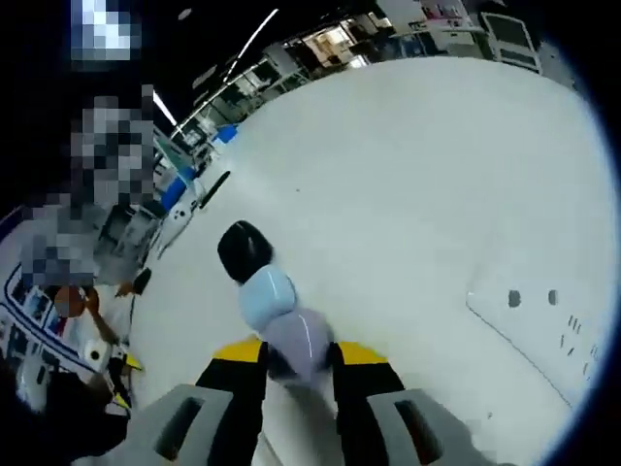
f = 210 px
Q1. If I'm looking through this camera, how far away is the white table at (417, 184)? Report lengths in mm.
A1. 152 millimetres

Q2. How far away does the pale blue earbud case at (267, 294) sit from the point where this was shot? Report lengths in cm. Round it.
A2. 16 centimetres

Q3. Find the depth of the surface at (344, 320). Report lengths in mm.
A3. 131 millimetres

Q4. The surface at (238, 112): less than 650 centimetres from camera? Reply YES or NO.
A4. YES

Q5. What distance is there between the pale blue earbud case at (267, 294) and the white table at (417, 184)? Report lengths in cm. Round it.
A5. 16 centimetres

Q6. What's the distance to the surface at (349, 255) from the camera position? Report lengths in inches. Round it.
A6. 6 inches

